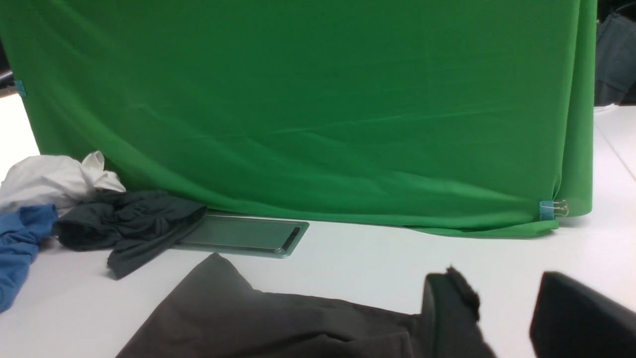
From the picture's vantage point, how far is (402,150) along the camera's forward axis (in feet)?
2.28

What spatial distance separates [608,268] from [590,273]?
0.090ft

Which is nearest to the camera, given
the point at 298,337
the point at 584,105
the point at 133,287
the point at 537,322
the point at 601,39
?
the point at 537,322

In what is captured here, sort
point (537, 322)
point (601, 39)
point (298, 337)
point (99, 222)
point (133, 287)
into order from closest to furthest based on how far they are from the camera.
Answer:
point (537, 322), point (298, 337), point (133, 287), point (99, 222), point (601, 39)

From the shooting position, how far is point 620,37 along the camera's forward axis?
1160 mm

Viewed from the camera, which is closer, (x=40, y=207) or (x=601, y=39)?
(x=40, y=207)

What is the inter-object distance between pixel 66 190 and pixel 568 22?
2.848 feet

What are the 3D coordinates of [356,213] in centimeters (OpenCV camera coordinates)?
(5.0, 4.5, 78.4)

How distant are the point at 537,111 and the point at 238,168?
0.50 meters

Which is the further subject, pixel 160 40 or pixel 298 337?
pixel 160 40

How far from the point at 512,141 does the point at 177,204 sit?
1.925ft

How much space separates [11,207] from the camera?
85.7 cm

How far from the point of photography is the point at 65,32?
2.624ft

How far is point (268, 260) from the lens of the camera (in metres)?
0.71

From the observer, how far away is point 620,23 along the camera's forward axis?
45.30 inches

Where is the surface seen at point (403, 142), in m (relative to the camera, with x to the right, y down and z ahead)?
(0.116, -0.068, 0.688)

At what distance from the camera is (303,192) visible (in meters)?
0.80

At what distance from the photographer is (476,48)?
0.59 metres

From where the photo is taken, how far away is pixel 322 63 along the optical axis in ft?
2.17

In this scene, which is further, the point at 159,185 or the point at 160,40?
the point at 159,185

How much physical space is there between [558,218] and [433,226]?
0.19m

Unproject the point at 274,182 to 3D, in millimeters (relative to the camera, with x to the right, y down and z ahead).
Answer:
(-96, -9, 807)

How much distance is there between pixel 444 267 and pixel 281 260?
9.83 inches
